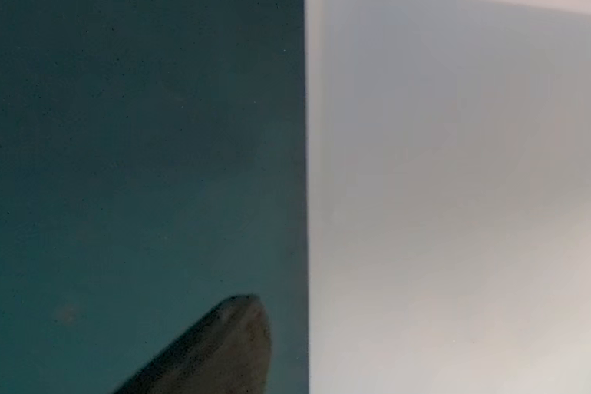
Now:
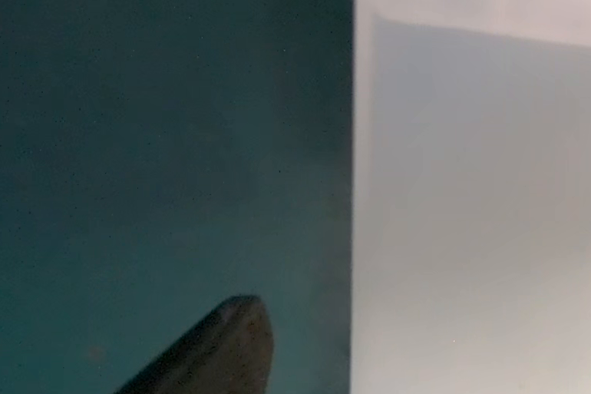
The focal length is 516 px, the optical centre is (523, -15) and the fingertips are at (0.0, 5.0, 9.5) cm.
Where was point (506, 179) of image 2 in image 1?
[458, 138]
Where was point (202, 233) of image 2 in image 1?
[170, 195]
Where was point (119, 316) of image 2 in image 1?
[91, 277]
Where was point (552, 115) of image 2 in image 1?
[501, 74]
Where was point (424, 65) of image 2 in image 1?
[376, 22]
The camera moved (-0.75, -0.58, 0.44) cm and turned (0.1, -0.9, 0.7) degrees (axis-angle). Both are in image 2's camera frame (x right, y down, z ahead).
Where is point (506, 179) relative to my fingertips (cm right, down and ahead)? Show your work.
Match in image 1: (458, 138)
Lens distortion: small
Without the rotation = (458, 138) rotated by (-0.1, 0.9, -0.7) degrees = (468, 139)
Parallax in y = 139 - 179 = -40 px
Pixels from centre = 139 - (-15) = 154 px
Depth = (focal length * move down - pixels from centre * move ahead) / parallax = (516 * (-0.58) - 154 * 0.44) / (-40) = (-299.28 - 67.76) / (-40) = -367.04 / (-40) = 9.2 cm
Right of the camera ~ -0.3 cm
Down from the camera ~ 3.2 cm
Offset = (right, down, depth) - fingertips = (-0.3, 3.2, 9.2) - (0.0, 5.0, 9.5) = (-0.3, -1.8, -0.3) cm
Between the fingers? maybe
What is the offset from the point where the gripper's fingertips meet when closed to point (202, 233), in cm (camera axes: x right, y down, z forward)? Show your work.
Match in image 1: (170, 195)
Lens distortion: small
Without the rotation = (170, 195) rotated by (-0.1, 0.9, -0.7) degrees = (184, 198)
Parallax in y = 198 - 233 = -35 px
Pixels from centre = 198 - (-15) = 213 px
Depth = (focal length * move down - pixels from centre * move ahead) / parallax = (516 * (-0.58) - 213 * 0.44) / (-35) = (-299.28 - 93.72) / (-35) = -393 / (-35) = 11.2 cm
Right of the camera ~ -7.0 cm
Down from the camera ~ 5.0 cm
Offset = (right, down, depth) - fingertips = (-7.0, 5.0, 11.2) - (0.0, 5.0, 9.5) = (-7.0, 0.0, 1.7) cm
Between the fingers? no
